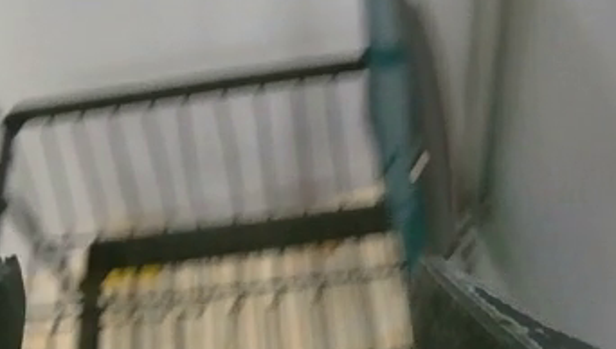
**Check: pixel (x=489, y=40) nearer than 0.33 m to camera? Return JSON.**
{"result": false}

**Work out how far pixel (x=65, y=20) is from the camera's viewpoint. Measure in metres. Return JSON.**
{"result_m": 0.526}

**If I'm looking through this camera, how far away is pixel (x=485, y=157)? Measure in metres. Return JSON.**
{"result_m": 0.706}

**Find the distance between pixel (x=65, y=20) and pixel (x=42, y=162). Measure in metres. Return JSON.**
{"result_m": 0.143}

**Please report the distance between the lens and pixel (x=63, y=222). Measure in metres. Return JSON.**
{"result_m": 0.675}

